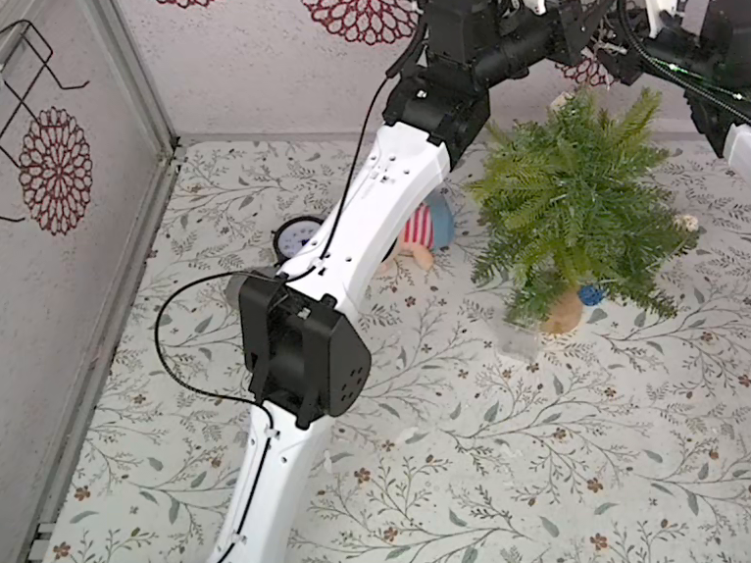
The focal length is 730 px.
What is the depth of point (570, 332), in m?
0.996
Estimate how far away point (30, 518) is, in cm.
89.1
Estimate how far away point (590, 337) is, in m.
0.998
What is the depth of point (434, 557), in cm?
82.0
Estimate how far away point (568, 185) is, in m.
0.768
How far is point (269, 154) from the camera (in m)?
1.219
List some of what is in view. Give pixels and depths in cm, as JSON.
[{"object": "clear battery box", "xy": [508, 339], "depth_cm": 96.2}, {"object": "small black alarm clock", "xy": [294, 232], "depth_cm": 107.5}, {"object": "small green christmas tree", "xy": [574, 202], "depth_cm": 76.4}]
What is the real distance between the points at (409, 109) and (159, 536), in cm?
58.2
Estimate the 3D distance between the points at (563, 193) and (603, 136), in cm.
8.5
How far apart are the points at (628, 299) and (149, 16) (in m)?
0.814
